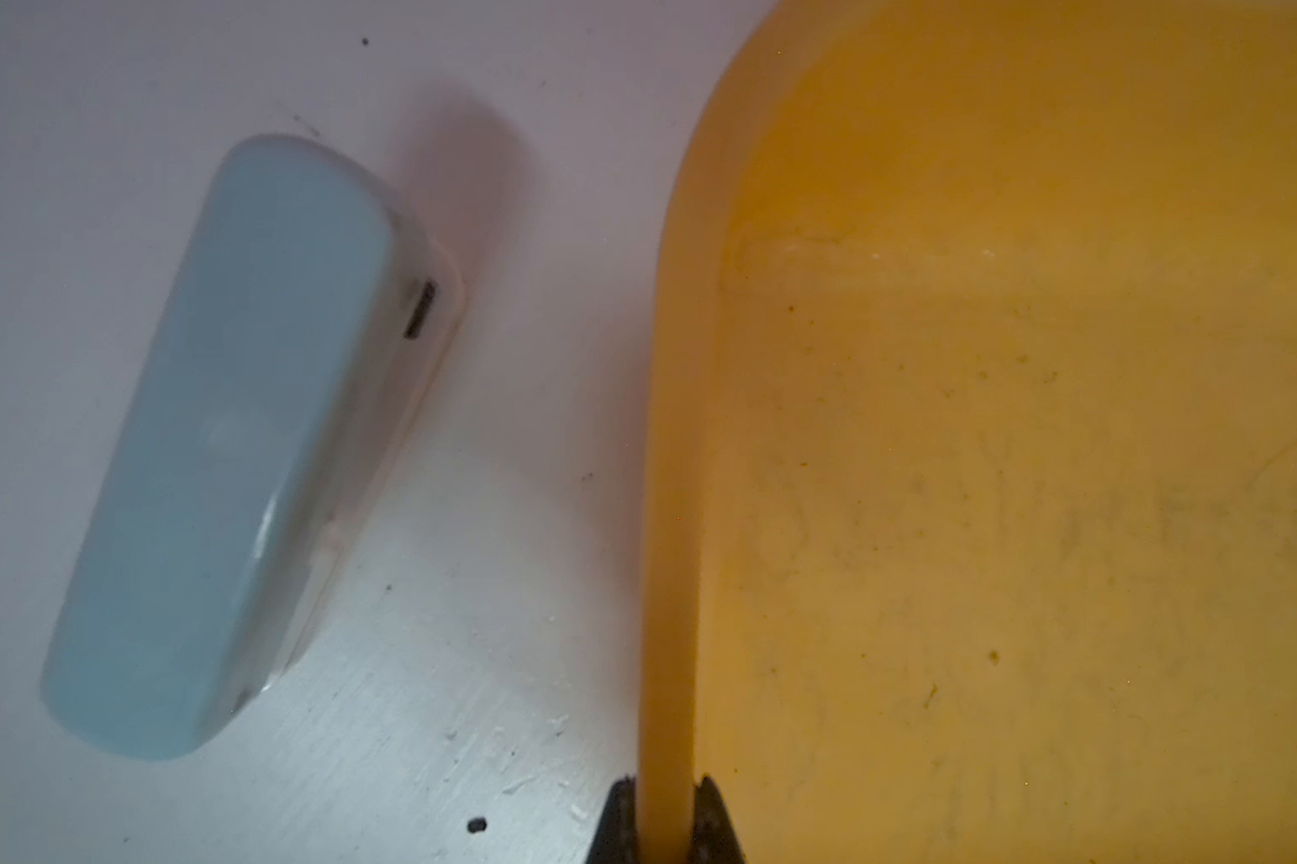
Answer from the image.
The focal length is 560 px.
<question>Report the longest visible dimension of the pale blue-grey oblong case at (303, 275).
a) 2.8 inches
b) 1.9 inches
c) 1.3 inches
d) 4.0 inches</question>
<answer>d</answer>
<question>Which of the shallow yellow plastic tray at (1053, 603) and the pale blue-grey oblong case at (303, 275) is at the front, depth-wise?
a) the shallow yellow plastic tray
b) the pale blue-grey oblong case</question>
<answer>b</answer>
